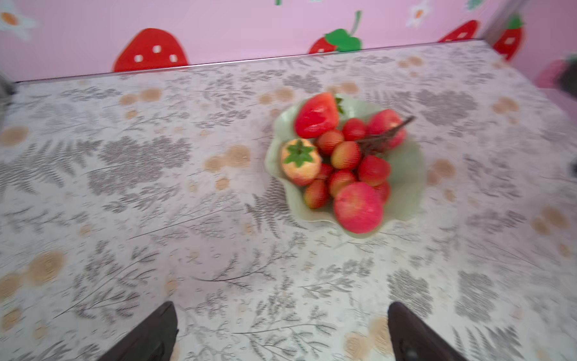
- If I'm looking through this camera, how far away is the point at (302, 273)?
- The photo places the point at (302, 273) at a depth of 11.2 in.
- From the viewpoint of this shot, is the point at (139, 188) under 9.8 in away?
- no
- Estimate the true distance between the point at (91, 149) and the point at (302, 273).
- The straight-line distance between the point at (91, 149) and the point at (302, 273) is 15.1 in.
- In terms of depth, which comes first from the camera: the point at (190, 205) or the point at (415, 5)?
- Of the point at (190, 205) and the point at (415, 5), the camera is closer to the point at (190, 205).
